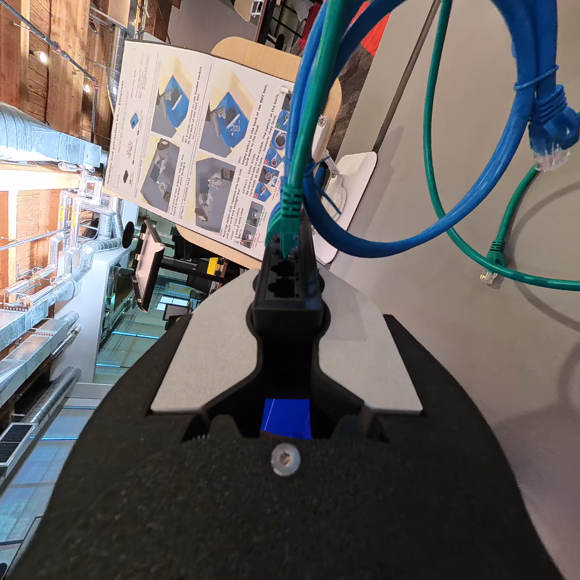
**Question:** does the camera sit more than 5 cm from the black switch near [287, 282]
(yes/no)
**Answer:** Yes

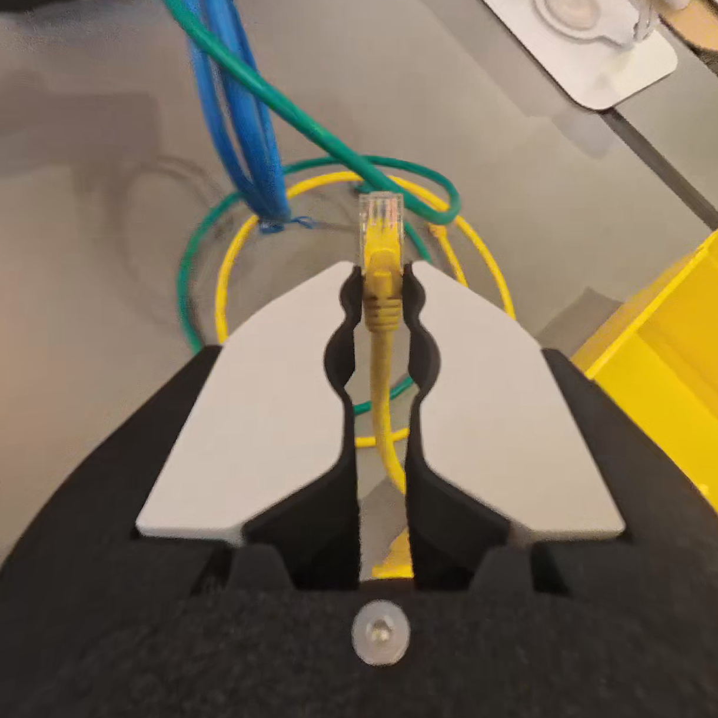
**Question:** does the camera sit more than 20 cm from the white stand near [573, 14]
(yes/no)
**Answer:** Yes

